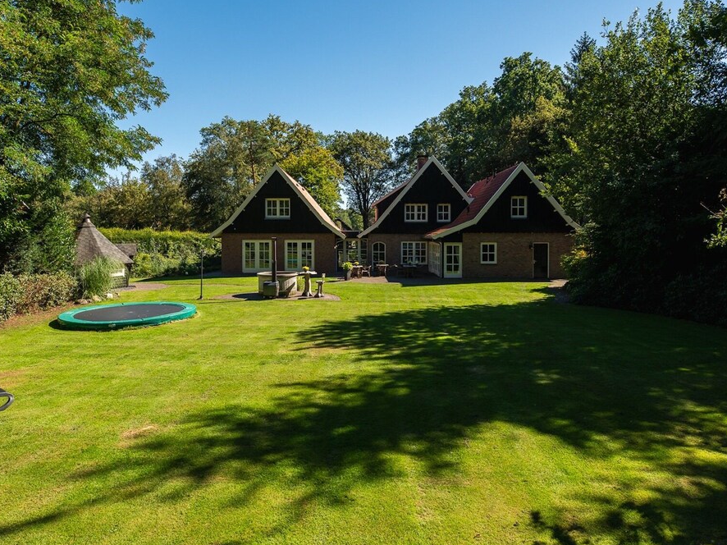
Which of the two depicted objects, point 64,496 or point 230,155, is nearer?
point 64,496

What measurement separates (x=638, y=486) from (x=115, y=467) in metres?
4.99

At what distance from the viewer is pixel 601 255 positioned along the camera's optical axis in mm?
17395

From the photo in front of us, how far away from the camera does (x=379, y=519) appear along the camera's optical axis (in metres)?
3.67

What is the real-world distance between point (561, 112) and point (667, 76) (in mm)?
20243

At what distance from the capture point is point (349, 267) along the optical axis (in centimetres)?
2624

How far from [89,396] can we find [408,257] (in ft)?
86.0

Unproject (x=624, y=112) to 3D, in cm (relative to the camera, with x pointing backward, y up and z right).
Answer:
(-1624, 618, 995)

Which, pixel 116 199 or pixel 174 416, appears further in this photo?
pixel 116 199

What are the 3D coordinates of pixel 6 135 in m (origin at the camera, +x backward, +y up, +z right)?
(-11.50, 3.85, -10.01)

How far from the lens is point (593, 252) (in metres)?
17.8

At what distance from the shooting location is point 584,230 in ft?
59.8

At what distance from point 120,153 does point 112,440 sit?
576 inches

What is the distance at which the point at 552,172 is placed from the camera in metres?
21.2

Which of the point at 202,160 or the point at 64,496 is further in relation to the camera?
the point at 202,160

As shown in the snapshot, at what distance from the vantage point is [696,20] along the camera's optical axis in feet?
49.8

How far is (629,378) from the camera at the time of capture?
7425 millimetres

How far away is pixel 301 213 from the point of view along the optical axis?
28.4 metres

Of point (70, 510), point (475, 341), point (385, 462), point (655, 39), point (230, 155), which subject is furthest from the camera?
point (230, 155)

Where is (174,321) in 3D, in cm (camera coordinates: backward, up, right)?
(-1228, -133, -539)

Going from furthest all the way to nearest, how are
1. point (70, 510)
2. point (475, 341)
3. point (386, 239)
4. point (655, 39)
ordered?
point (386, 239) > point (655, 39) > point (475, 341) > point (70, 510)

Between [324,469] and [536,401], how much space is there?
134 inches

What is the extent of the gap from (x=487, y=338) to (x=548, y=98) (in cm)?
4117
